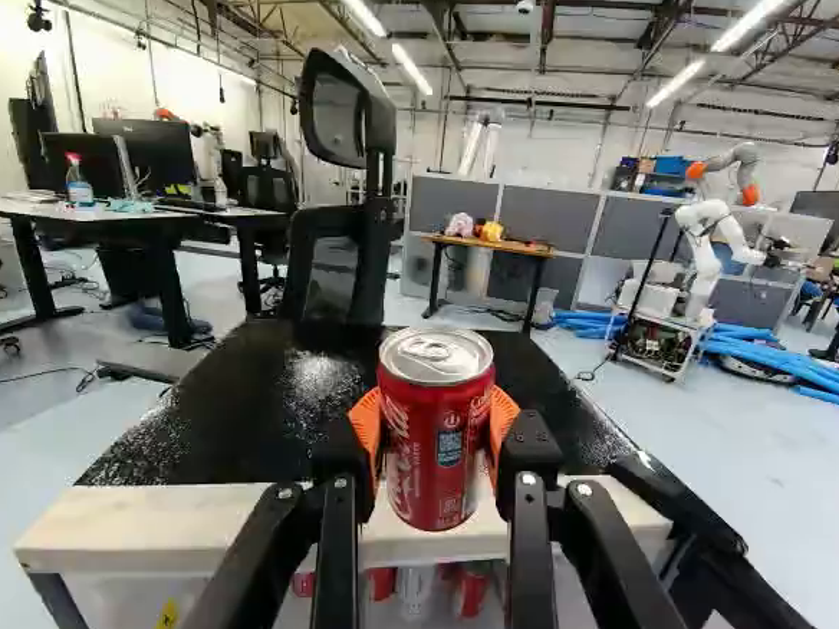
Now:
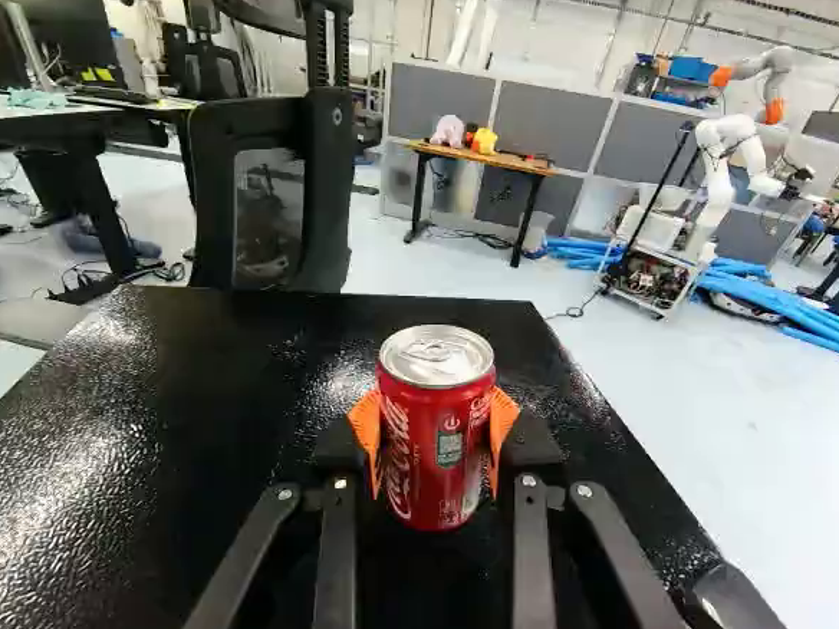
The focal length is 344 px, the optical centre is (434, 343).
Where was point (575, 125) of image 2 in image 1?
[570, 216]
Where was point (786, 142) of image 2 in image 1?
[765, 219]
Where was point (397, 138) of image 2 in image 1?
[416, 232]
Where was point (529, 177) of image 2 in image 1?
[533, 259]
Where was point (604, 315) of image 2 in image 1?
[614, 378]
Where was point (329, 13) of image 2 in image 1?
[381, 153]
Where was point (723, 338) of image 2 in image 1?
[738, 398]
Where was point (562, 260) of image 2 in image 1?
[571, 330]
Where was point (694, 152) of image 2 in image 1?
[678, 233]
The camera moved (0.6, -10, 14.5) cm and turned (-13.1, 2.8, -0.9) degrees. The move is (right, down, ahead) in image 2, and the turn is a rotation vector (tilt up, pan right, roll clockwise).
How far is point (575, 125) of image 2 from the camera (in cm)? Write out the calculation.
In image 1: (570, 216)
Lens distortion: small
Without the rotation = (570, 216) rotated by (13.1, -2.8, 0.9) degrees = (569, 123)
Shift in x = 569 - 575 = -6 px, too small to triangulate
Depth by eye ≈ 251.6 cm
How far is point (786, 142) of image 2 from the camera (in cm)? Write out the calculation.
In image 1: (765, 219)
Lens distortion: too large to triangulate
Depth by eye ≈ 259.0 cm
